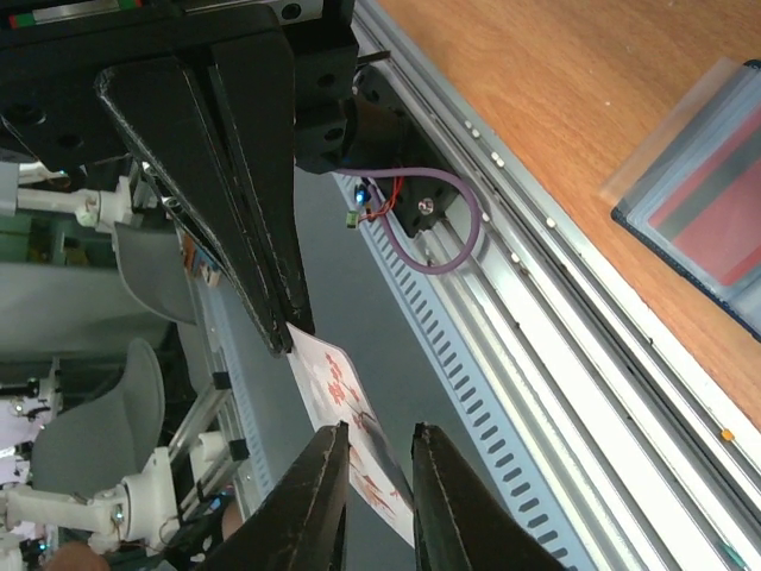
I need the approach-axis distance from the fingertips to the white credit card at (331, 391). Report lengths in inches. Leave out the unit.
0.8
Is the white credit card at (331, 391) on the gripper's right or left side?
left
